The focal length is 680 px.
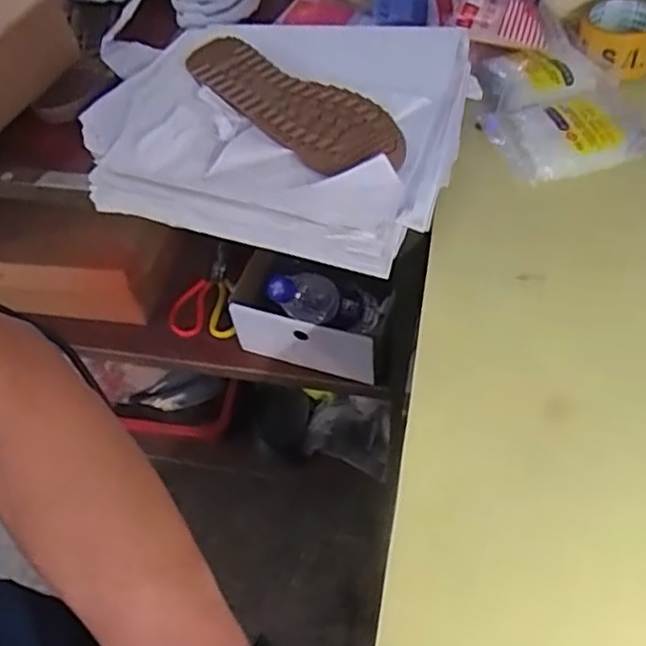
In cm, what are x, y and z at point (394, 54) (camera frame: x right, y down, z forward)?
(8.0, -30.2, 76.0)

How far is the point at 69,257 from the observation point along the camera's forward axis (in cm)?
91.5

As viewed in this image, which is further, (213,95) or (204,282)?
(204,282)

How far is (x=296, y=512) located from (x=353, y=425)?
182mm

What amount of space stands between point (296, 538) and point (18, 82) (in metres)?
0.825

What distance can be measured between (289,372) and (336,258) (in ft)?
1.091

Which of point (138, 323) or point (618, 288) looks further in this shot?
point (138, 323)

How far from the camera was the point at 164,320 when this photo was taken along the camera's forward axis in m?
0.978

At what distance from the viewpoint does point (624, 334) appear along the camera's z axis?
62.5 centimetres

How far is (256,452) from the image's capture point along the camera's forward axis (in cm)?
119.1

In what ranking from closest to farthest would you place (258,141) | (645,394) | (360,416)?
(645,394) → (258,141) → (360,416)

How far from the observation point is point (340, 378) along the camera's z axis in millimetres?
916

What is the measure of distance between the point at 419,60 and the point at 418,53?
0.015m

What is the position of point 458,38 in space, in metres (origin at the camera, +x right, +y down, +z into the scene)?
(0.150, -0.315, 0.747)

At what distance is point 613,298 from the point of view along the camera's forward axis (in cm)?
62.8

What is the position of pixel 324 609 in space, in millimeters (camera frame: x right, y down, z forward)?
(2, 490, 1157)

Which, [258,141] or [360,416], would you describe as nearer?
[258,141]

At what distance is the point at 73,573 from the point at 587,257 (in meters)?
0.515

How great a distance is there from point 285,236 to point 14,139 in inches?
14.27

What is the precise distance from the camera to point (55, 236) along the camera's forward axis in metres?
0.906

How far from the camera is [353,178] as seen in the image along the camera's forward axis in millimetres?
647

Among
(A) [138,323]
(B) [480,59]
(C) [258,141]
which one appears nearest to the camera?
(C) [258,141]

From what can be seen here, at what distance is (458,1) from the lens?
75.1 cm
